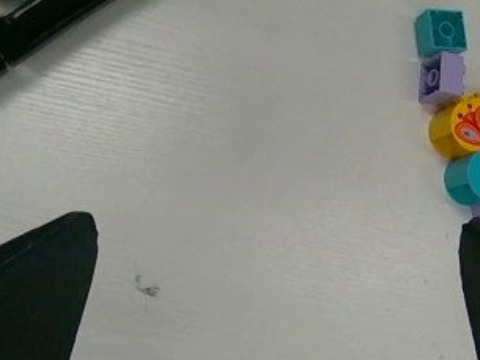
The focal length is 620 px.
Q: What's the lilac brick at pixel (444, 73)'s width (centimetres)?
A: 3.3 cm.
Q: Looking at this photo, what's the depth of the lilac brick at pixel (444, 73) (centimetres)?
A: 44.7 cm.
